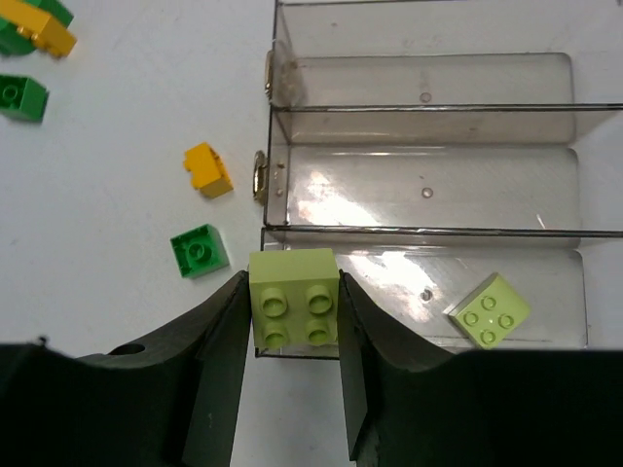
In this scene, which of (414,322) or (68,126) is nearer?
(414,322)

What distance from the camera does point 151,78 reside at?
33.2cm

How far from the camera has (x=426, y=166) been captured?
296 mm

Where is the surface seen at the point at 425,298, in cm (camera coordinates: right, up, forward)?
(8.5, -4.4, 28.2)

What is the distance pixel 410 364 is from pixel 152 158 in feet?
1.017

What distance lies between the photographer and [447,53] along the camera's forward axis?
12.01 inches

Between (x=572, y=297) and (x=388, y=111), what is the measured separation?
0.189m

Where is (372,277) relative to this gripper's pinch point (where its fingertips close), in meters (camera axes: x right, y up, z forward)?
(0.052, -0.013, 0.139)

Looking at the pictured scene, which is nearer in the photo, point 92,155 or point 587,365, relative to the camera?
point 587,365

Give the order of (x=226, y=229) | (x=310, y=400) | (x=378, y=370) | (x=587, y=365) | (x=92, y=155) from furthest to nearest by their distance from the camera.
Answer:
(x=92, y=155) → (x=226, y=229) → (x=310, y=400) → (x=378, y=370) → (x=587, y=365)

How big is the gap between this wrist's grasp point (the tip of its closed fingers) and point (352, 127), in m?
0.160

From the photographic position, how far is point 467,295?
0.919 feet

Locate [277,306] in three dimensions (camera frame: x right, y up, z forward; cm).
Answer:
(-1.2, -2.4, 13.5)

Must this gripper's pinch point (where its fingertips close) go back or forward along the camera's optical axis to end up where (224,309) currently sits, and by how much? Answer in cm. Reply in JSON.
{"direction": "back", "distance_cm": 4.7}

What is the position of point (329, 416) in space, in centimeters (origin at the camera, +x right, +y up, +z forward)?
(1.3, -13.0, 27.7)

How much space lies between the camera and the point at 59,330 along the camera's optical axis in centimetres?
30.6

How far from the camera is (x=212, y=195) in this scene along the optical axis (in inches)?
11.89

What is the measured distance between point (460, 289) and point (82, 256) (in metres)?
0.304

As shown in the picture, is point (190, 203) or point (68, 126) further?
point (68, 126)

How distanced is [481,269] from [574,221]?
0.257ft

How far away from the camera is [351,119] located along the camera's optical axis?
0.257 meters

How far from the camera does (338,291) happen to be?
0.442ft

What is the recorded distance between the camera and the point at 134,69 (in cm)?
33.5

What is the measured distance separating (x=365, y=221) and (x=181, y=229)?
0.485 ft

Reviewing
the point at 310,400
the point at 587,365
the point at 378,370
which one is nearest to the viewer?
the point at 587,365

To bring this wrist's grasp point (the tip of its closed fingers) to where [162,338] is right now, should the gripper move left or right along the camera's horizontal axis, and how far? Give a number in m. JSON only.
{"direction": "left", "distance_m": 0.026}

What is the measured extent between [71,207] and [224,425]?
0.299 m
